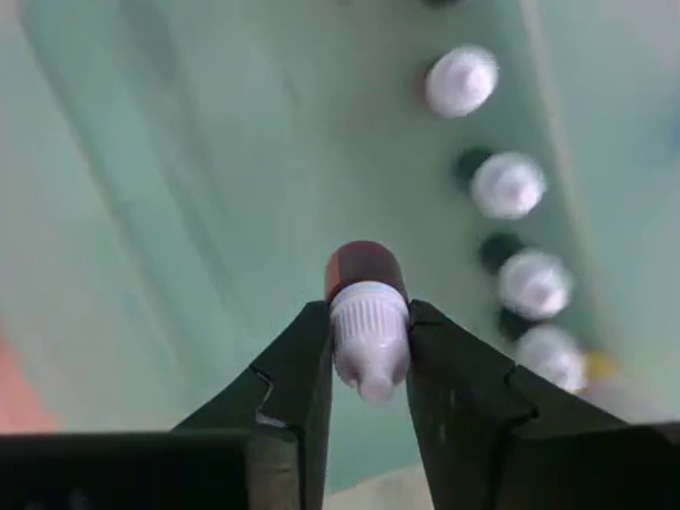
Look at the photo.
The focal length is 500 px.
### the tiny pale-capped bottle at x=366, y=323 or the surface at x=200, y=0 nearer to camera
The tiny pale-capped bottle at x=366, y=323.

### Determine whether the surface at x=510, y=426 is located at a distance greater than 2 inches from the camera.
Yep.

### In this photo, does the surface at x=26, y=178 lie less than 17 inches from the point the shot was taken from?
Yep.

